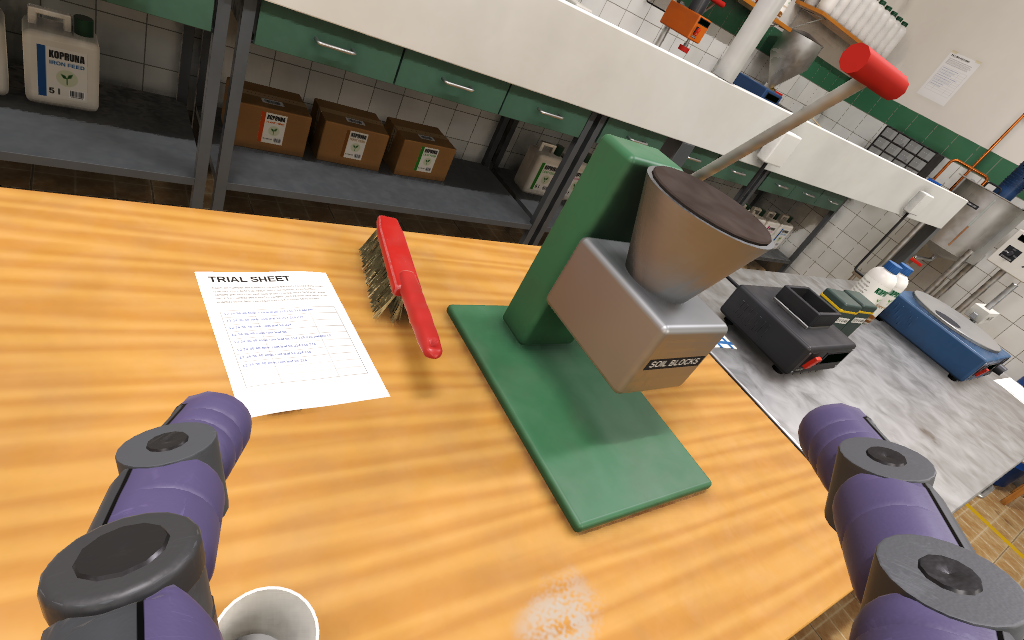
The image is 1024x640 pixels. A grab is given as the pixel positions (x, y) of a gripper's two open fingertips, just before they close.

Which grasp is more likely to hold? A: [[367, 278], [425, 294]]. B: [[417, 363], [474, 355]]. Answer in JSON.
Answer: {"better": "A", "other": "off_balance"}

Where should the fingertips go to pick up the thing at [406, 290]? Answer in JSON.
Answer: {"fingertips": [[370, 289], [426, 288]]}

